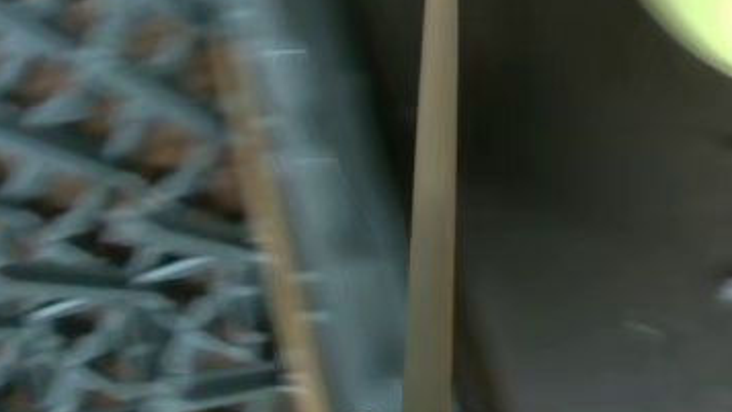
point <667, 134> z-depth ... 24.6 centimetres.
far object point <696, 87> vs point <99, 302> ... Point <99, 302>.
point <204, 105> vs point <300, 44> closest ... Point <300, 44>.
measured distance point <696, 87> to point <99, 302> ... 25.3 centimetres.
viewer distance to point <175, 206> ... 28.5 centimetres.
depth of point <111, 136> ... 30.4 centimetres.
Euclidean distance point <111, 136> to point <667, 134> ... 23.4 centimetres.
